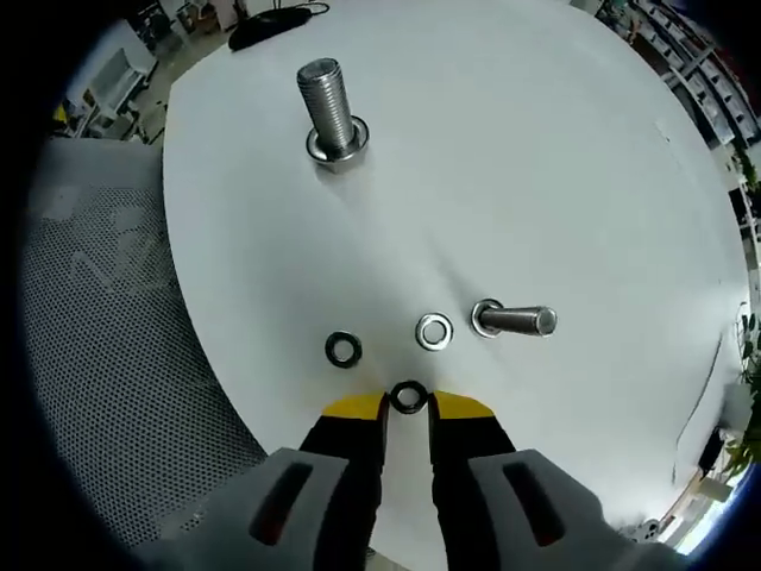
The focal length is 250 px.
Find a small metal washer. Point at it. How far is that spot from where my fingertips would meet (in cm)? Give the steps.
Where the fingertips would meet: pixel (418, 386), depth ≈ 12.8 cm
Small metal washer: pixel (432, 318), depth ≈ 12.6 cm
Forward = object depth − fingertip depth = 12.6 − 12.8 = -0.2 cm
Right of the fingertips ≈ 0.6 cm
Down from the fingertips ≈ -3.8 cm
Distance = √(forward² + right² + down²) = √((-0.2)² + 0.6² + (-3.8)²) = 3.9 cm
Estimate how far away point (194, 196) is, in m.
0.14
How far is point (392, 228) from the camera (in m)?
0.13
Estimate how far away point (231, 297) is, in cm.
12.7
